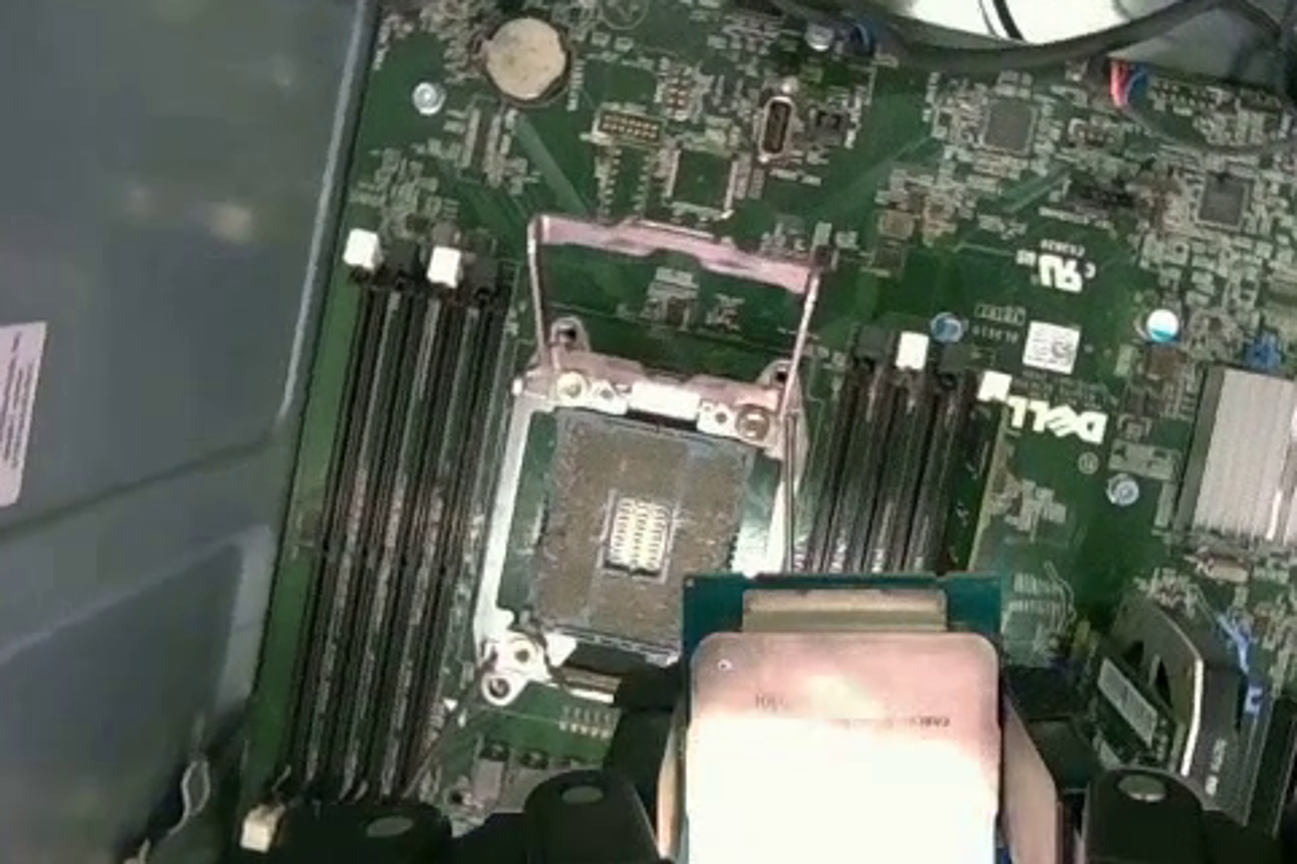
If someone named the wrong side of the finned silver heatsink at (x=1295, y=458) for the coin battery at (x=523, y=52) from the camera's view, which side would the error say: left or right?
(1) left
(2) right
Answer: 2
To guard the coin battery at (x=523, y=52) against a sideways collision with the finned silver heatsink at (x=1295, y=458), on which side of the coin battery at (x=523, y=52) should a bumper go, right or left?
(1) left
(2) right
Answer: 2
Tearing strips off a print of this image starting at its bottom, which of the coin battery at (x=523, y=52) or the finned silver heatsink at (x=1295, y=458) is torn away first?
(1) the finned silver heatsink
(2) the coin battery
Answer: 1
